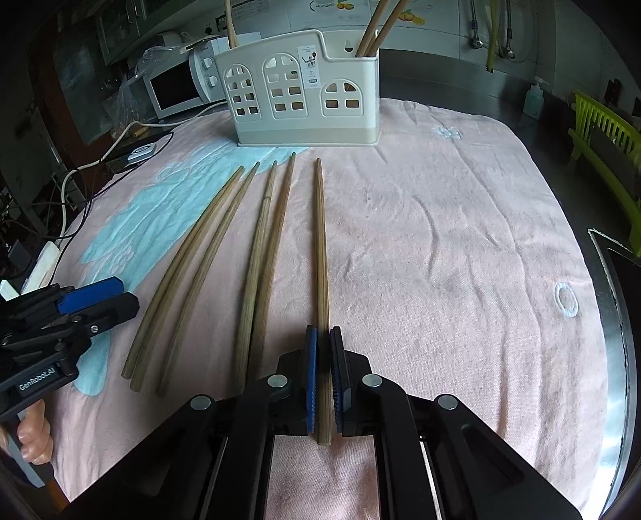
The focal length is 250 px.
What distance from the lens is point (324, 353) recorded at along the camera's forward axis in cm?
11.8

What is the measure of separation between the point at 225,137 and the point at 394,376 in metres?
0.412

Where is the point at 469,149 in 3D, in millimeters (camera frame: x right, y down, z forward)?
(189, -156, 241)

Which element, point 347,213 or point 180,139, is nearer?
point 347,213

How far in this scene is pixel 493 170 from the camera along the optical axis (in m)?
0.209

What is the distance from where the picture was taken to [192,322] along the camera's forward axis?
0.472 ft

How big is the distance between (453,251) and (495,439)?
130 mm

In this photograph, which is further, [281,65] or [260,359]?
[281,65]

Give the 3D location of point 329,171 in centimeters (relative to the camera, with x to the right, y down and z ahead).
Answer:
(1.0, -9.8, 22.5)

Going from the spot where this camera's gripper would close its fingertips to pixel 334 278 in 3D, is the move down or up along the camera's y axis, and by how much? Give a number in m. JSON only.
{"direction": "up", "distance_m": 0.033}

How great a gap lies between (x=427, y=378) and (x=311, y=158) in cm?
23.3

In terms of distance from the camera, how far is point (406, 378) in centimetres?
10.9

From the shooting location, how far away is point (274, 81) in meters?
0.210

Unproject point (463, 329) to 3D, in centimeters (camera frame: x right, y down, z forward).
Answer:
(8.0, 3.2, 11.8)

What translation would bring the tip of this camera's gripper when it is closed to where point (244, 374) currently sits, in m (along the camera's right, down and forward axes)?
(-0.041, 0.018, -0.010)

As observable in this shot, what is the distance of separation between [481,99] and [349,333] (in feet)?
3.307

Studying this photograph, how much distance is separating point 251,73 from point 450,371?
32.9 centimetres

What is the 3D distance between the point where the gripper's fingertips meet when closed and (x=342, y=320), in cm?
1.6

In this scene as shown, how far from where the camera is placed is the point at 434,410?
0.061 metres

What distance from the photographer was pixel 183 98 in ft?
2.160

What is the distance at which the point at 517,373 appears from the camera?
96 millimetres

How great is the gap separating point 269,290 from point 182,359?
72 millimetres

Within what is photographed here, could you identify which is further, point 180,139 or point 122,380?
point 180,139

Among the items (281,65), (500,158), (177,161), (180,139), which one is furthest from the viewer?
(180,139)

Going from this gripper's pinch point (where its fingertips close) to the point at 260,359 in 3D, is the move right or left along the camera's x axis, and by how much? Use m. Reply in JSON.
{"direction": "left", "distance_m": 0.033}

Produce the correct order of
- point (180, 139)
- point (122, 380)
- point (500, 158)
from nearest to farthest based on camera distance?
1. point (122, 380)
2. point (500, 158)
3. point (180, 139)

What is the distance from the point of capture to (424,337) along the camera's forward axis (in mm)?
120
